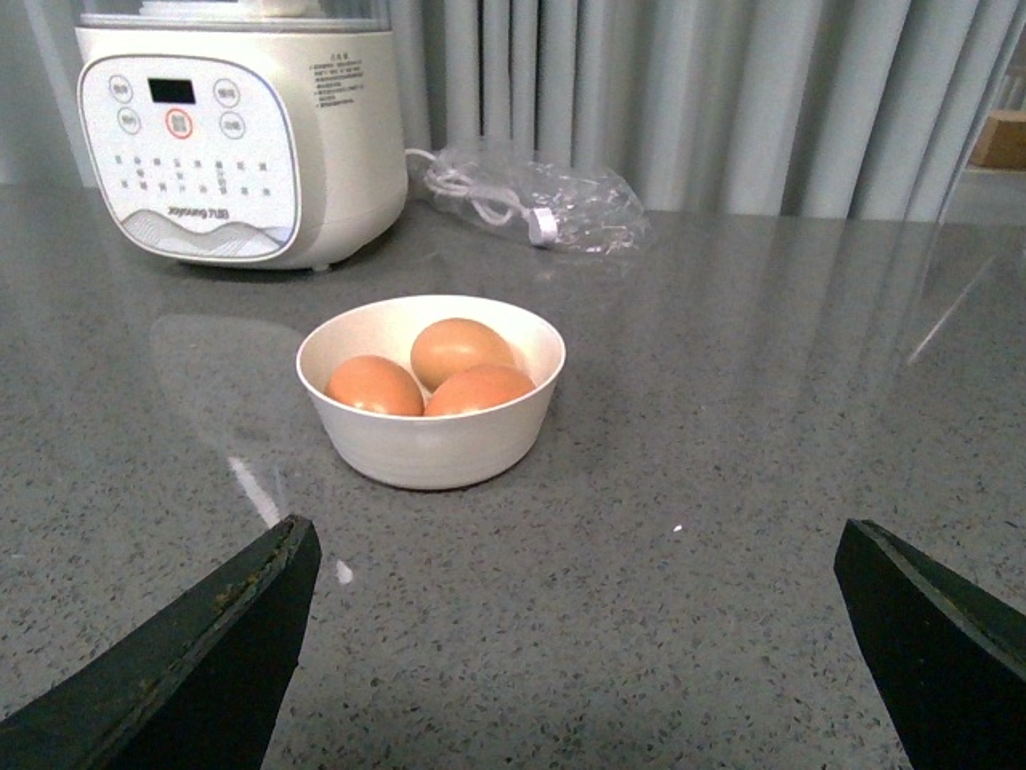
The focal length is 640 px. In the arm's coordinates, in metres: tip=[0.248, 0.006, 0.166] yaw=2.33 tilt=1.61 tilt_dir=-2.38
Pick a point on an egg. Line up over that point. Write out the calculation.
Egg: pixel (372, 384)
Going straight down, the gripper lands: below the image
Error right in the image: about -0.070 m
Error up in the image: about 0.159 m
Image right, in the arm's axes = (cos(yaw), sin(yaw)) = (cos(2.33), sin(2.33)) = (-0.688, 0.725)
Image up, in the arm's axes = (-sin(yaw), cos(yaw)) = (-0.725, -0.688)
Move = error right * image right + error up * image up = -0.070 * (-0.688, 0.725) + 0.159 * (-0.725, -0.688) = (-0.067, -0.160) m
New position = tip + move = (0.248, 0.006) + (-0.067, -0.160) = (0.181, -0.154) m
Length of the move = sqrt((-0.067)^2 + (-0.160)^2) = 0.173 m
Already lined up (within 0.02 m)? 0.173 >= 0.02, so no
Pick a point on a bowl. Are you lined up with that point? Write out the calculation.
Bowl: pixel (411, 453)
Going straight down, the gripper lands: below the image
Error right in the image: about -0.052 m
Error up in the image: about 0.132 m
Image right, in the arm's axes = (cos(yaw), sin(yaw)) = (cos(2.33), sin(2.33)) = (-0.688, 0.725)
Image up, in the arm's axes = (-sin(yaw), cos(yaw)) = (-0.725, -0.688)
Move = error right * image right + error up * image up = -0.052 * (-0.688, 0.725) + 0.132 * (-0.725, -0.688) = (-0.060, -0.129) m
New position = tip + move = (0.248, 0.006) + (-0.060, -0.129) = (0.188, -0.123) m
Length of the move = sqrt((-0.060)^2 + (-0.129)^2) = 0.142 m
Lined up (within 0.02 m)? 0.142 >= 0.02, so no
